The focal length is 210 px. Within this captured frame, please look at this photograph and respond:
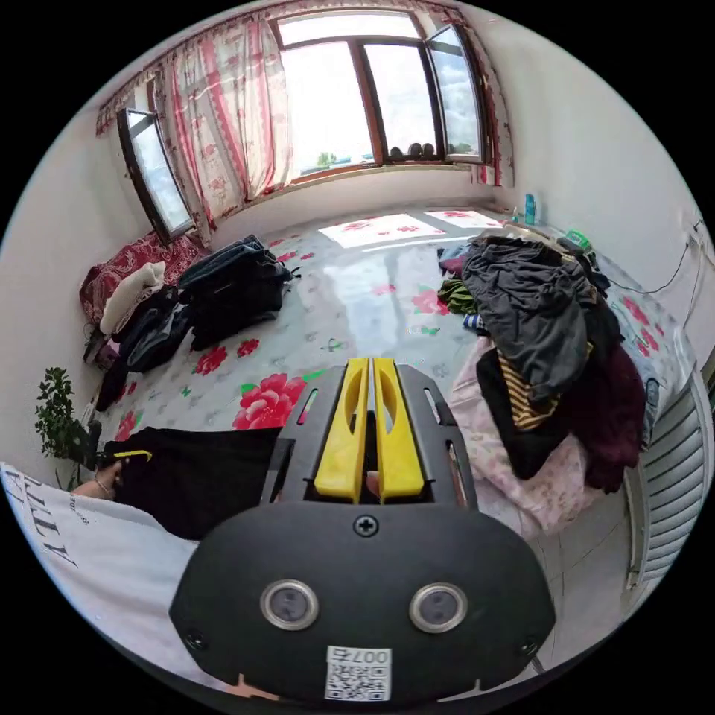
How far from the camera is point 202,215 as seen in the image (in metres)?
1.182

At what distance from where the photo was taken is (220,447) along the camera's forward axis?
1.198 feet

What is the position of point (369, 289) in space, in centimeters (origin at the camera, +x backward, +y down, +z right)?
(-67.4, -24.9, 4.9)

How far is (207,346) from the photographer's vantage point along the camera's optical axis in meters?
0.666

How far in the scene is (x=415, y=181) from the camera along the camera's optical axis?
1.281 meters

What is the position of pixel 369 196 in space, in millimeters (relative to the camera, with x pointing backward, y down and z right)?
(-1374, -1343, 112)

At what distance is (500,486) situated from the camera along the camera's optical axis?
23.9cm

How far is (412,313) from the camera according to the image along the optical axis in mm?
555

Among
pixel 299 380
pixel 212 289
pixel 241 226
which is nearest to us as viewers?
pixel 299 380

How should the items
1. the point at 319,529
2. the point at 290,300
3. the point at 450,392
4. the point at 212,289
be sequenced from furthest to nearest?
the point at 290,300, the point at 212,289, the point at 450,392, the point at 319,529

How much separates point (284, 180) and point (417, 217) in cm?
109.4

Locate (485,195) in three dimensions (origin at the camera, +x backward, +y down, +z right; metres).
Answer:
(-1.335, -1.559, 1.208)

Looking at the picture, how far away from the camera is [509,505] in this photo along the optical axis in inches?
8.86

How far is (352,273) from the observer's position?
2.542 feet

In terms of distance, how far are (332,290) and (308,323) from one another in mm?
187

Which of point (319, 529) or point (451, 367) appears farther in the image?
point (451, 367)

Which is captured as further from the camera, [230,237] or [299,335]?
[230,237]

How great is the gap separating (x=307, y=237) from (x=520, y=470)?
5.228ft

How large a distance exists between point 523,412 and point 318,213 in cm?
183.1

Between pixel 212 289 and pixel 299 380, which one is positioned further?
pixel 212 289

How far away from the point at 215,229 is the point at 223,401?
5.642ft

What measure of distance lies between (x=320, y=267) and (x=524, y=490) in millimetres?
996

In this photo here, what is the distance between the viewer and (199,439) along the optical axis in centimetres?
38.9
